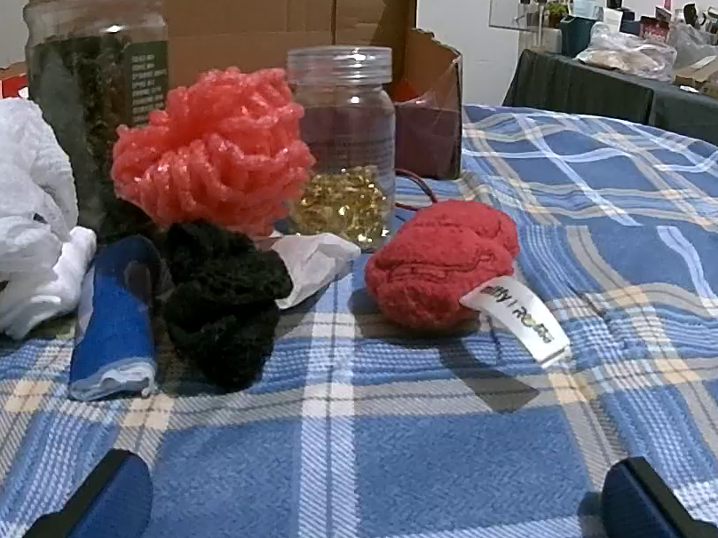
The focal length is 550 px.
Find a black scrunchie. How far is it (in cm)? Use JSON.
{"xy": [221, 302], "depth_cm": 12.8}
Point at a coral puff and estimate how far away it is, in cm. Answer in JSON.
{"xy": [211, 153], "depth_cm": 13.3}
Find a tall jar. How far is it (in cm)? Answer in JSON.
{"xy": [96, 64], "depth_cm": 15.5}
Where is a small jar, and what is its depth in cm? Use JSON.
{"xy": [343, 143], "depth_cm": 19.7}
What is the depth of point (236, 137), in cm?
13.3
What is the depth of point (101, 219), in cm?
18.2
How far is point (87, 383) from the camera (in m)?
0.13
